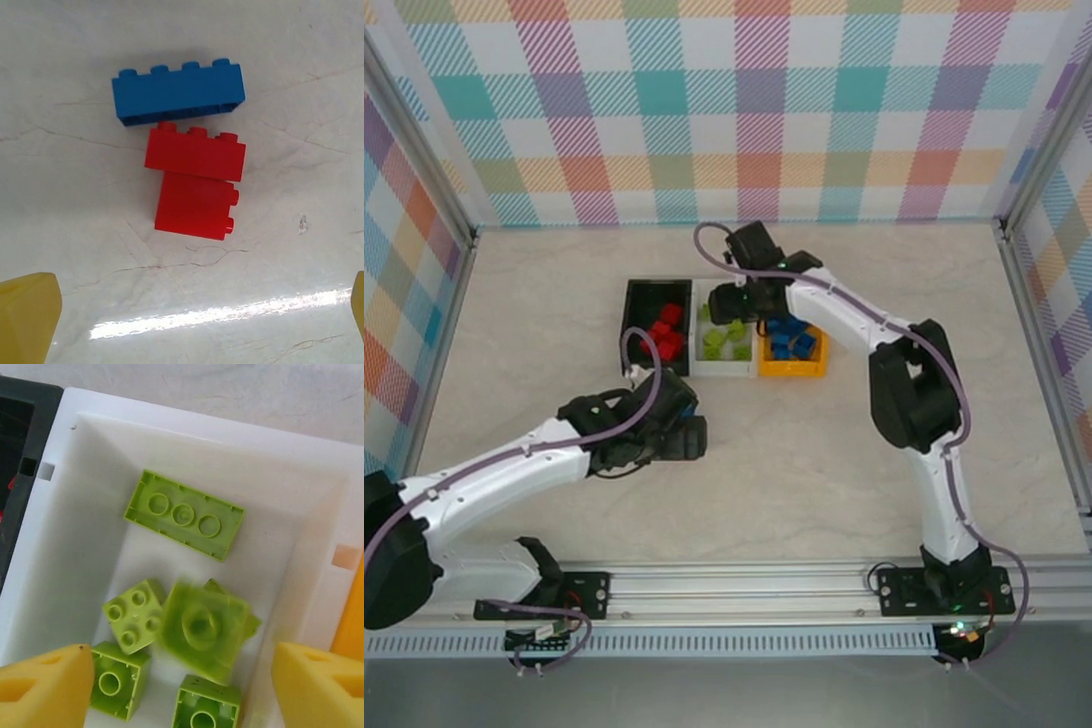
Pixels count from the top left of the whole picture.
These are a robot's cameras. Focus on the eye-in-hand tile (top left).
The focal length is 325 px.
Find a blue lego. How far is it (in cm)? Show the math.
Position in the image: (180, 92)
Edges: (113, 99), (243, 83)
Apparent span = sqrt((243 - 113)**2 + (99 - 83)**2) = 131 px
Real span ~ 6.4 cm
Depth = focal length * real span / apparent span = 325 * 6.4 / 131 = 15.9 cm
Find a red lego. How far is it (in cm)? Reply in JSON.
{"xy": [195, 155], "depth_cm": 15.8}
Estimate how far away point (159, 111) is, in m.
0.156
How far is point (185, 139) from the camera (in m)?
0.157
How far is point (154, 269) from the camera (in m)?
0.184
